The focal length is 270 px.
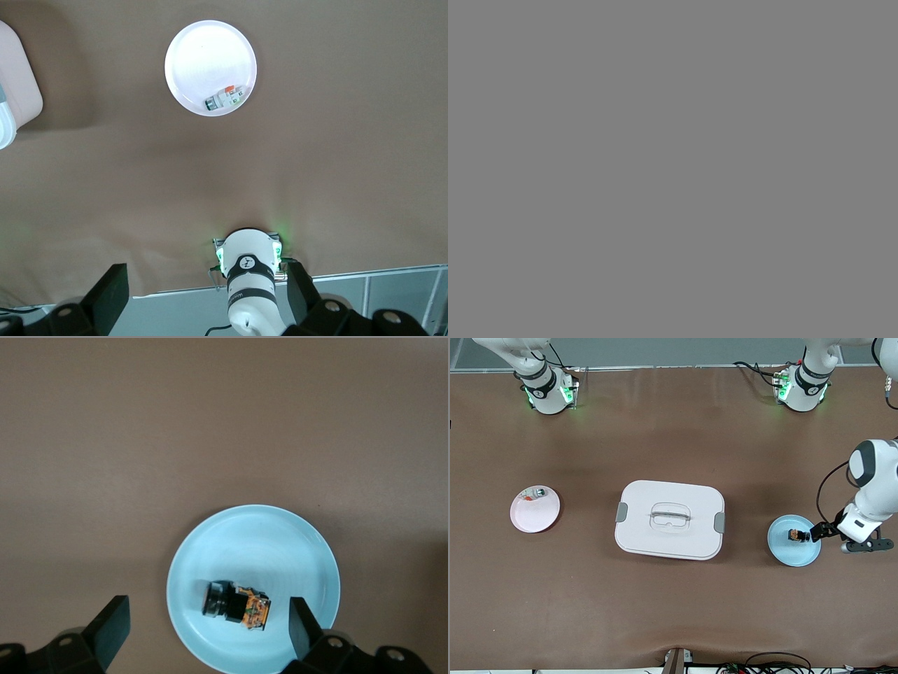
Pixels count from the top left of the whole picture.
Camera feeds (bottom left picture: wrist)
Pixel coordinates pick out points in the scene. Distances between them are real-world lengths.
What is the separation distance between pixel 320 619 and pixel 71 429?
1.125ft

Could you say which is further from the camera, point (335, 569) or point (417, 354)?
point (417, 354)

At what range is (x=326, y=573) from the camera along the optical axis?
300 millimetres

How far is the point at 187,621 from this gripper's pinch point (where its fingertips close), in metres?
0.147

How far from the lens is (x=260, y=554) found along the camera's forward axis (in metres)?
0.304

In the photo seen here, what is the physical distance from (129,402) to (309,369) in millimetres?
204

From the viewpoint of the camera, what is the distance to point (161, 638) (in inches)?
11.95

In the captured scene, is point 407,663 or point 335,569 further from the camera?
point 335,569

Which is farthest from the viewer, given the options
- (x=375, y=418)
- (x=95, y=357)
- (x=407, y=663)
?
(x=375, y=418)

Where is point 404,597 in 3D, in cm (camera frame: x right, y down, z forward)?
(21.1, 10.5, 31.9)

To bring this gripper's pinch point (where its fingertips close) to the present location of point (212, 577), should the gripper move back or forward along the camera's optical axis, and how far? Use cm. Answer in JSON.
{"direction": "forward", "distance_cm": 13.8}

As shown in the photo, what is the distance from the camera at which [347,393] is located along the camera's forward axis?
0.309 meters

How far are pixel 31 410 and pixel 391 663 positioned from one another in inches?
14.39

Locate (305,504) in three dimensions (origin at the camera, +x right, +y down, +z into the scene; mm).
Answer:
(91, -5, 310)

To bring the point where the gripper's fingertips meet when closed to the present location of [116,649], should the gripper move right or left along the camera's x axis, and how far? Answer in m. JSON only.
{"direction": "left", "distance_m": 0.044}

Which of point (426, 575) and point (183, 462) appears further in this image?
point (426, 575)

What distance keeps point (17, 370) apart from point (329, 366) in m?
0.340

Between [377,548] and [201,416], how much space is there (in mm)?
254

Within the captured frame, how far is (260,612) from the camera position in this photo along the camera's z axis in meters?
0.280

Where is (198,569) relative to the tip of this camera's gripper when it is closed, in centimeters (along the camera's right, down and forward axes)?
(-2.0, 0.5, 13.6)

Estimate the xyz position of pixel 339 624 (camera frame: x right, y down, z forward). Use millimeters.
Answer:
(133, 135, 315)

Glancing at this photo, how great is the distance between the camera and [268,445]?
305 mm

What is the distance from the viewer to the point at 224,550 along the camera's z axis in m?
0.301

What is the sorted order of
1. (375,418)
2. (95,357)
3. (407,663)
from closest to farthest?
(407,663), (95,357), (375,418)

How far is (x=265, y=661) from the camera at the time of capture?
0.300 metres

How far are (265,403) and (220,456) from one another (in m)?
0.077

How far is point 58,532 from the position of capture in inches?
11.54
